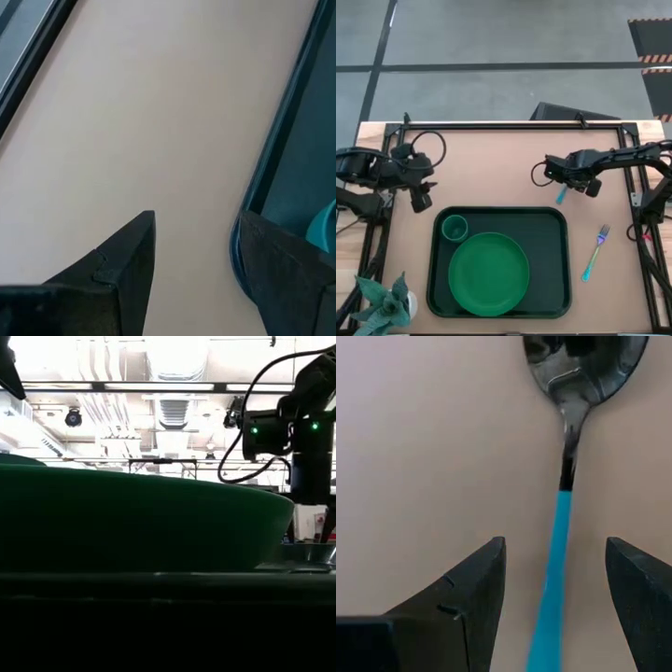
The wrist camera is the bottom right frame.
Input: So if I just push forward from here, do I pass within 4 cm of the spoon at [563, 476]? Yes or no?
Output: Yes
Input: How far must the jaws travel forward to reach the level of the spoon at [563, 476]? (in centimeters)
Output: 2.0 cm
